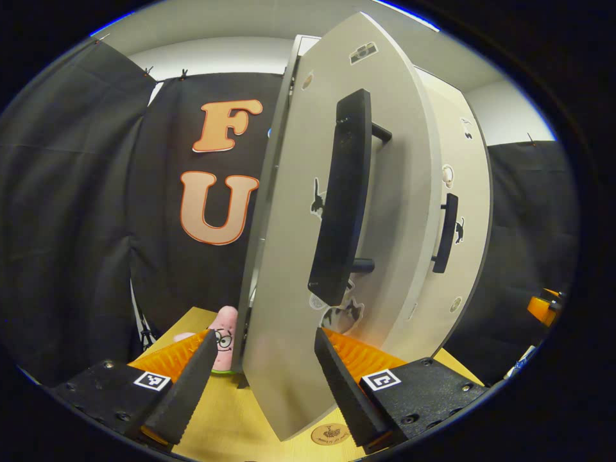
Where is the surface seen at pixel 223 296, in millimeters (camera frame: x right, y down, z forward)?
(-313, 288, 696)

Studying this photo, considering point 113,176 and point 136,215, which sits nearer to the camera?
point 113,176

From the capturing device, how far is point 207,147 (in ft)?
2.118

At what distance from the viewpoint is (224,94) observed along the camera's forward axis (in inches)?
25.49

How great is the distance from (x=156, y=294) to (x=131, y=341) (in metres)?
0.310

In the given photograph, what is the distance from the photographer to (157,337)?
24.02 inches

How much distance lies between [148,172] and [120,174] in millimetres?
119

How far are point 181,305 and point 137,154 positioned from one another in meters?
0.730

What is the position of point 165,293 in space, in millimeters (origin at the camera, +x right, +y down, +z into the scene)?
(-558, 290, 637)

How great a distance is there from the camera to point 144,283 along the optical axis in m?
0.595

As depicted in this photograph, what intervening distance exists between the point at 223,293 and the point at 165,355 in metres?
0.693

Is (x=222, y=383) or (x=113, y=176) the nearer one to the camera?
(x=222, y=383)

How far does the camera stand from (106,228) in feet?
1.463

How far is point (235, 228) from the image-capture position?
680 mm

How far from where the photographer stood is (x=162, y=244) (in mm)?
631

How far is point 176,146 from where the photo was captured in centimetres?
61.9

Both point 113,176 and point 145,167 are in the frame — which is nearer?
point 113,176
